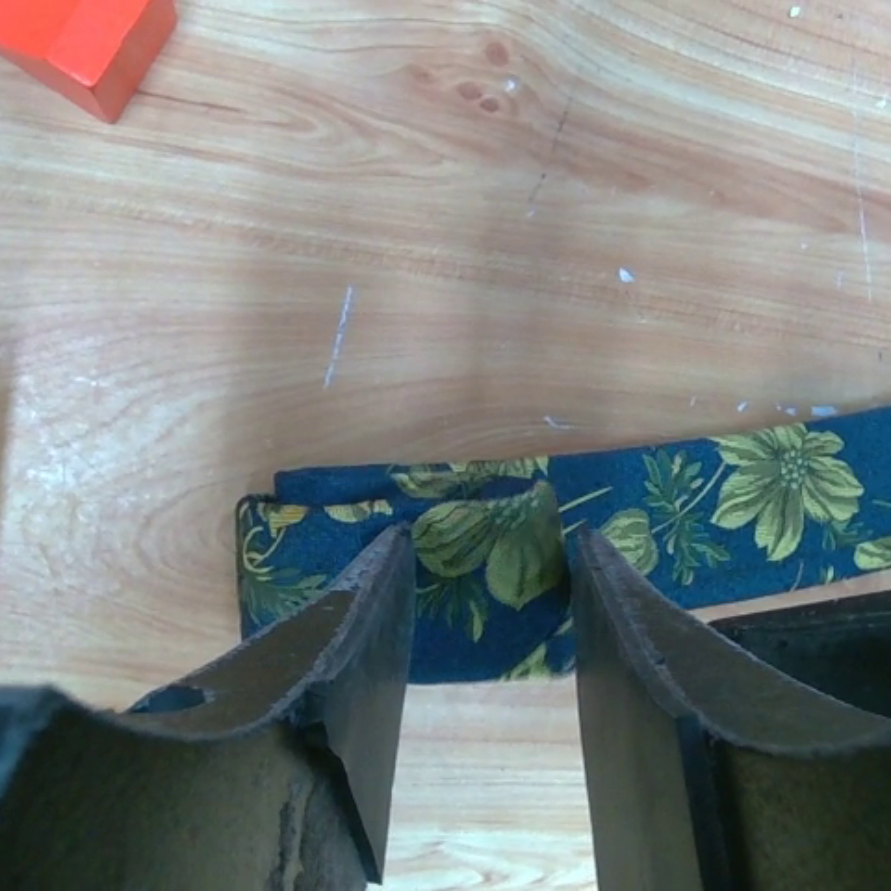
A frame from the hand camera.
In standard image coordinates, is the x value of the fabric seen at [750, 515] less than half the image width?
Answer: no
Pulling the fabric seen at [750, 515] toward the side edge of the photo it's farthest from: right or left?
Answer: left
